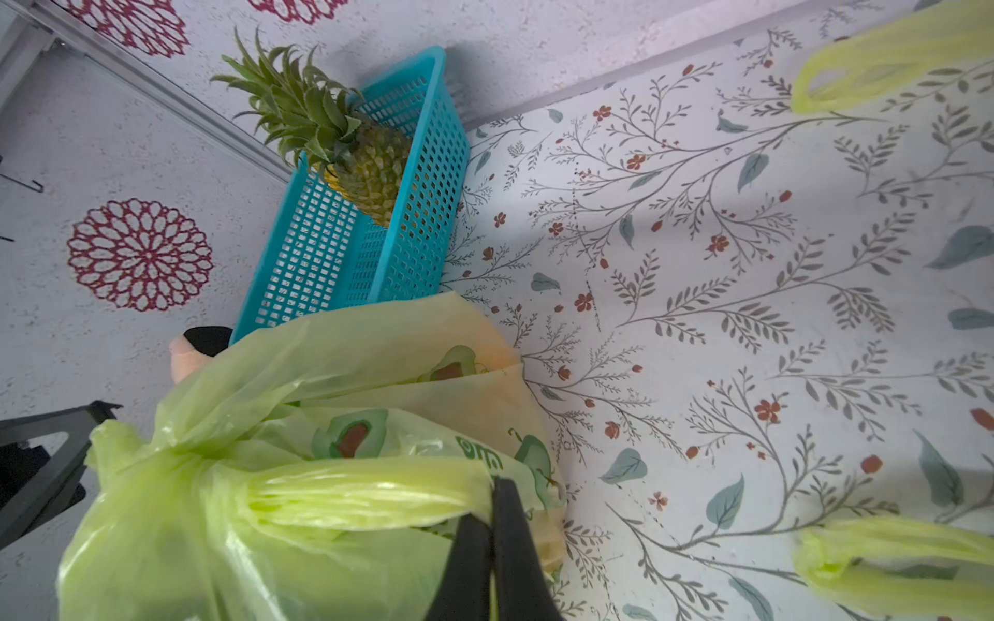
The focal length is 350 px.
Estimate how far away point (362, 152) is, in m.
0.344
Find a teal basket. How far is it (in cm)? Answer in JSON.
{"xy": [336, 262], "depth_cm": 52.1}
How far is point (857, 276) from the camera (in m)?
0.215
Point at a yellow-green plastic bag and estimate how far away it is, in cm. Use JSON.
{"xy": [840, 555], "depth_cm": 17.2}
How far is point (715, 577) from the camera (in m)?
0.207
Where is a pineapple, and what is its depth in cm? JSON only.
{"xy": [357, 151], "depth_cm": 34.1}
